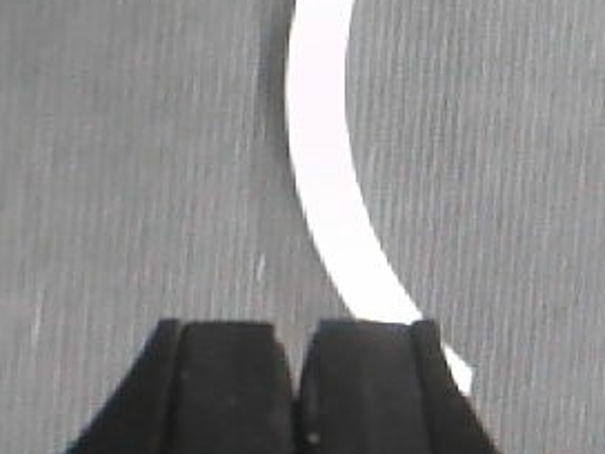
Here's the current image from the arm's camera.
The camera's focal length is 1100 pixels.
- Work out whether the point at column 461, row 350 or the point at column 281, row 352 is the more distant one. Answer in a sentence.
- Between the point at column 461, row 350 and the point at column 281, row 352, the object deeper in the scene is the point at column 461, row 350.
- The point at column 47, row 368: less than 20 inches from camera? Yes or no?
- yes
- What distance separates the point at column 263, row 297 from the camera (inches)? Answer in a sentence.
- The camera is separated from the point at column 263, row 297 by 9.4 inches.
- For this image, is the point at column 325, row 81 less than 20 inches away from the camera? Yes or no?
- yes
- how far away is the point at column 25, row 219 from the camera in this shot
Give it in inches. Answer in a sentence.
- The range from the camera to the point at column 25, row 219 is 9.0 inches.
